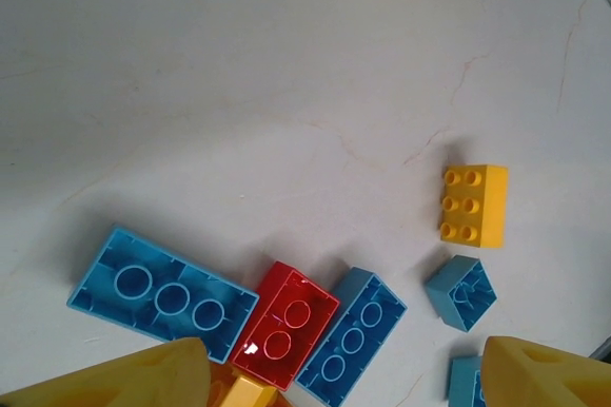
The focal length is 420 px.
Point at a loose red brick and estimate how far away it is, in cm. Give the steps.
Position in the image: (286, 323)
Opposite edges: (251, 375), (309, 278)
Size in pixels = √((309 - 251)² + (375 - 278)²) = 113 px
Physical size ≈ 4.8 cm
Depth = focal length × physical size / size in pixels = 420 × 4.8 / 113 = 17.8 cm
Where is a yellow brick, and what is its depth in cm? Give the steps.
Position in the image: (473, 204)
Opposite edges: (469, 244), (476, 165)
Size in pixels = √((476 - 469)² + (244 - 165)²) = 79 px
Physical size ≈ 4.7 cm
Depth = focal length × physical size / size in pixels = 420 × 4.7 / 79 = 25.0 cm
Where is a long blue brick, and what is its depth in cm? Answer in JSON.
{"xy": [163, 296], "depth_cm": 16.2}
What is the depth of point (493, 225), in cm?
23.9
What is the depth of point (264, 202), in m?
0.201
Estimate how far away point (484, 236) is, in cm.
23.6
